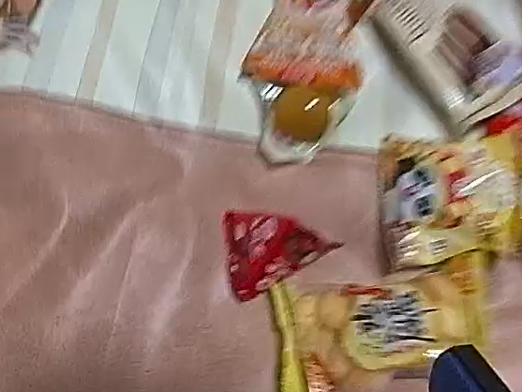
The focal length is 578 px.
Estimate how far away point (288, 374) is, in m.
0.287
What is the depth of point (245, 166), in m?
0.327
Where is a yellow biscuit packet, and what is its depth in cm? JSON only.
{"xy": [373, 339], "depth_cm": 28.2}
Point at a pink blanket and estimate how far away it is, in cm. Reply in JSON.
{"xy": [45, 294], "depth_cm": 32.8}
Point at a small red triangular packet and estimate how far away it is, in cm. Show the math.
Location: (267, 250)
Edge pixels: (252, 210), (291, 276)
Size in pixels = sqrt((291 - 252)^2 + (276 - 210)^2) = 77 px
Real size ≈ 4.2 cm
Distance from the camera = focal length * real size / size in pixels = 578 * 4.2 / 77 = 31.5 cm
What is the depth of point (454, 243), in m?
0.287
